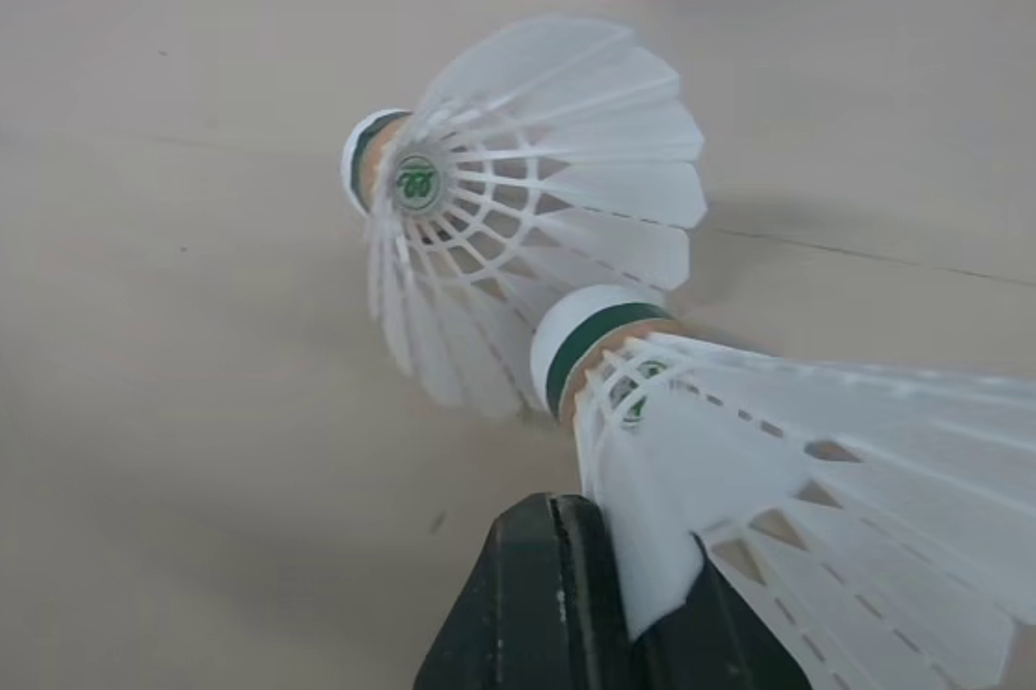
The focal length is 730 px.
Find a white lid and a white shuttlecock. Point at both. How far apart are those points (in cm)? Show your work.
White lid: at (363, 125), depth ~ 16.0 cm
White shuttlecock: at (538, 177), depth ~ 15.3 cm
Gap in the image plane ~ 4.1 cm
Depth gap = 16.0 - 15.3 = 0.7 cm
Distance = sqrt(gap in the image plane**2 + depth gap**2) = sqrt(4.1**2 + 0.7**2) = 4.2 cm
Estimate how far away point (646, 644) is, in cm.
6.3
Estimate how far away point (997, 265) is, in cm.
14.5
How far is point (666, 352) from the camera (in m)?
0.111
